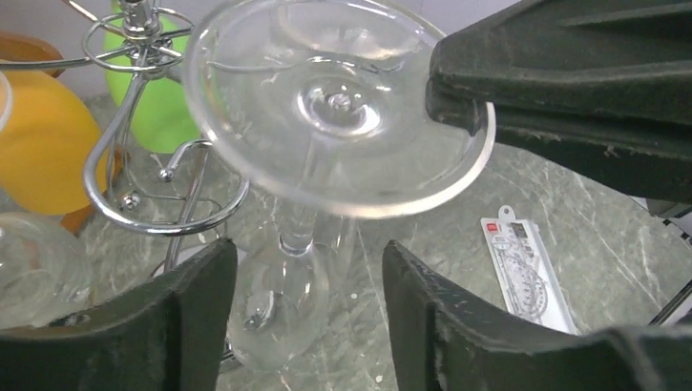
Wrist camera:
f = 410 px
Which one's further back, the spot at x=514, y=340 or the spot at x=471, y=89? The spot at x=471, y=89 is the more distant one.
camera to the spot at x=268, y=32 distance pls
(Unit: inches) Roughly 3.7 inches.
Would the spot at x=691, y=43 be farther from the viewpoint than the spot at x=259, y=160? yes
